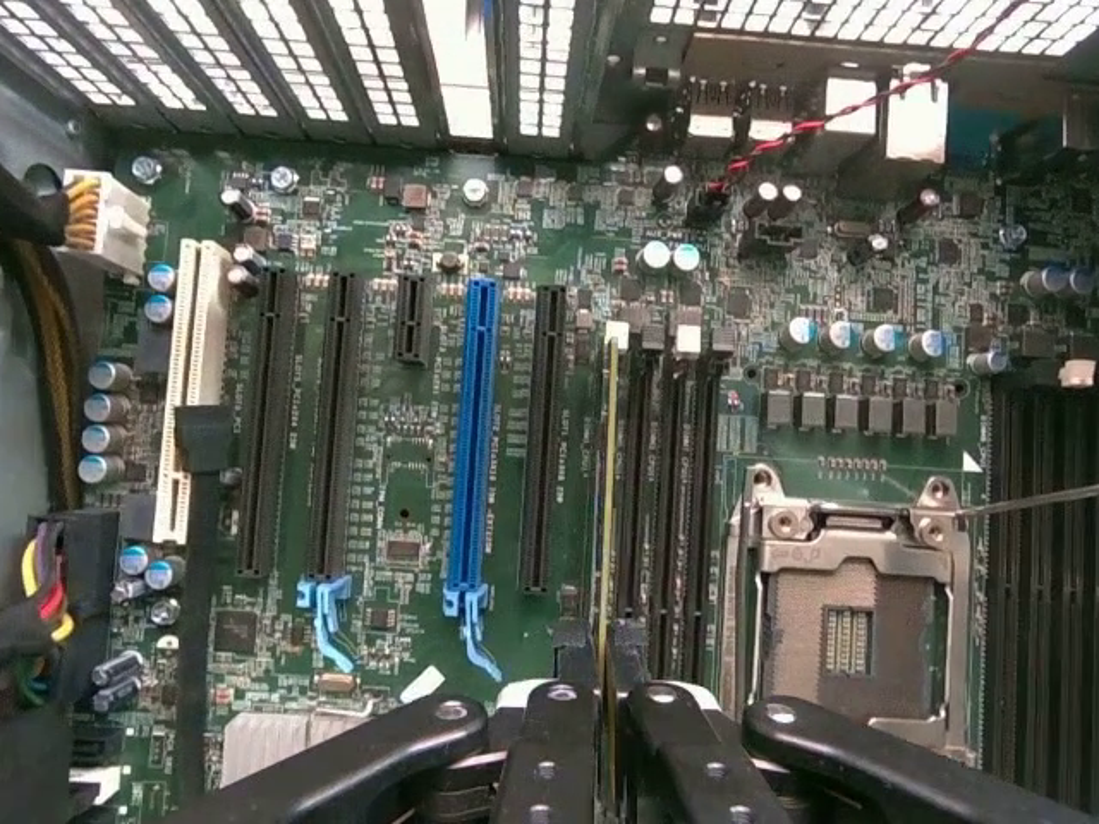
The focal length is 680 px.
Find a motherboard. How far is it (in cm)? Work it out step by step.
Position in the image: (521, 385)
Edge pixels: (89, 480), (921, 508)
Apparent span = sqrt((921 - 89)^2 + (508 - 480)^2) = 832 px
Actual span ≈ 24.7 cm
Depth = focal length * actual span / apparent span = 680 * 24.7 / 832 = 20.2 cm
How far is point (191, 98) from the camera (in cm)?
18.8
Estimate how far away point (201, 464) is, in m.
0.180
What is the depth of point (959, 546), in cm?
20.5
